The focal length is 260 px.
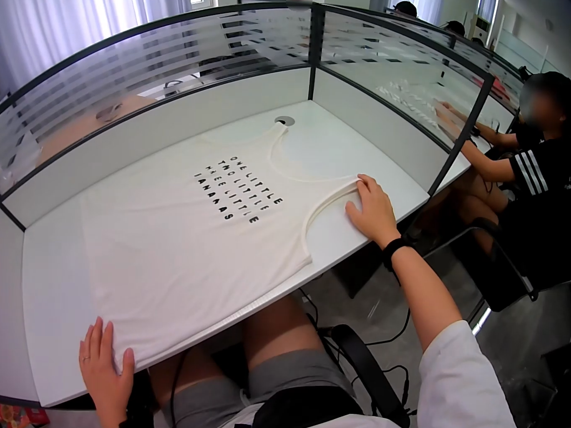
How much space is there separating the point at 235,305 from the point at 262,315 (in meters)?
0.23

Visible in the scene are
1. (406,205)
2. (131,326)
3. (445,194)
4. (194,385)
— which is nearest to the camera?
(131,326)

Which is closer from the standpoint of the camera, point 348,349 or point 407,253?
point 407,253

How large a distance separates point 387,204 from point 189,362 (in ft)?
1.82

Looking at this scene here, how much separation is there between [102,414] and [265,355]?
1.184 ft

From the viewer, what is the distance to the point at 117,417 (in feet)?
0.75

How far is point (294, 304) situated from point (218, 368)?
24.9 cm

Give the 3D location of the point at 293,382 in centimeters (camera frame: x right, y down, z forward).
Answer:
(2.2, 33.9, 43.9)

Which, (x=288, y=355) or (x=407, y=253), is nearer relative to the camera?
(x=407, y=253)

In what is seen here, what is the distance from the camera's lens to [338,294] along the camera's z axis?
1.20 m

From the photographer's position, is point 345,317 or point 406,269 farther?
point 345,317

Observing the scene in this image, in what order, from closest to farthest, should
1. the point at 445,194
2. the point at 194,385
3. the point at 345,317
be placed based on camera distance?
1. the point at 194,385
2. the point at 445,194
3. the point at 345,317

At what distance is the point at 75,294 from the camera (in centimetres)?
34.7

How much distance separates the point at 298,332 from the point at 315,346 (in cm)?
5.5

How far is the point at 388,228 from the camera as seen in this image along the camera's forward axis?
1.470 feet

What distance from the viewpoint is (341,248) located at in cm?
46.6

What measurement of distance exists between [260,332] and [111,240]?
0.40 meters

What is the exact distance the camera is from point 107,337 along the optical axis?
0.31 metres

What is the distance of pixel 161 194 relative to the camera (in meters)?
0.51

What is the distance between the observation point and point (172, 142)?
0.69 meters

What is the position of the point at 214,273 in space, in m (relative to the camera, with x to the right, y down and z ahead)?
(-0.121, 0.100, 0.415)

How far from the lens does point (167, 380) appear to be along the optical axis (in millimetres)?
423

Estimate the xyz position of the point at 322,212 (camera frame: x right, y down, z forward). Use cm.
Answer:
(7.4, -0.3, 51.0)
